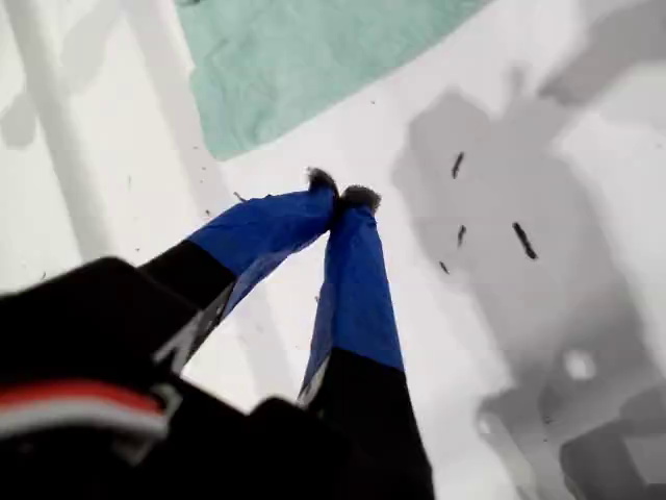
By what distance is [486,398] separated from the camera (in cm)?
25.7

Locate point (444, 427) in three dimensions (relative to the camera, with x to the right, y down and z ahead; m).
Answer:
(0.062, 0.096, 0.276)

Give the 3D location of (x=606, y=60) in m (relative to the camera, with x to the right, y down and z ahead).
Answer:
(0.102, -0.070, 0.190)

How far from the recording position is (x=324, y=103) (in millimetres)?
262

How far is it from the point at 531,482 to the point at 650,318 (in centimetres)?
10.5

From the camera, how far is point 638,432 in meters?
0.222

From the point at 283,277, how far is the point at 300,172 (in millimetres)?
73

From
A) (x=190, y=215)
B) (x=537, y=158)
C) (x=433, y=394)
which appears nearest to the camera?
(x=537, y=158)

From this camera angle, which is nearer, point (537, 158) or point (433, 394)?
point (537, 158)

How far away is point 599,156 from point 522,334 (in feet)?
0.282

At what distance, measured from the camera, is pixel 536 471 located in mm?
253

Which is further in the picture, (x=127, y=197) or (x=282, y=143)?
(x=127, y=197)

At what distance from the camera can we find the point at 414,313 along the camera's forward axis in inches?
10.52

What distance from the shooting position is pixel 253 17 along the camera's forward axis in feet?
0.891

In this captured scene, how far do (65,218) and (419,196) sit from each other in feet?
1.164

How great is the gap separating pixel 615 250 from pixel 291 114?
168 mm

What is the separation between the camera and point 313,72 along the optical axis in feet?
0.851

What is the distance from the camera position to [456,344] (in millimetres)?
258

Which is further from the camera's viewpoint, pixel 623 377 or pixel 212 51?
pixel 212 51

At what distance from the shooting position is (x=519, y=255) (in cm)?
22.8

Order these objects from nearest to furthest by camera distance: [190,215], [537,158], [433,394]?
[537,158] < [433,394] < [190,215]

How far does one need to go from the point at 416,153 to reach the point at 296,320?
13.8 cm

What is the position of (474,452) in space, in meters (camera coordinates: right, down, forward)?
(0.076, 0.106, 0.270)
